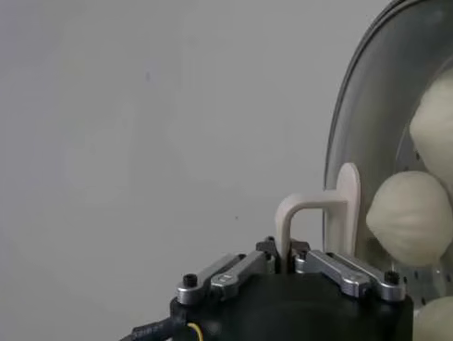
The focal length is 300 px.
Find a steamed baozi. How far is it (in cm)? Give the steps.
Location: (409, 220)
Opposite edges: (384, 248), (443, 189)
Span in pixels = √((443 − 384)² + (248 − 189)²) = 83 px
Actual span ≈ 6.5 cm
Distance from the camera = focal length × actual span ÷ span in pixels = 300 × 6.5 ÷ 83 = 23.5 cm
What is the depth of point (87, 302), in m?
0.526
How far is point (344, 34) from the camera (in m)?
0.461
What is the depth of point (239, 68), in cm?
46.3
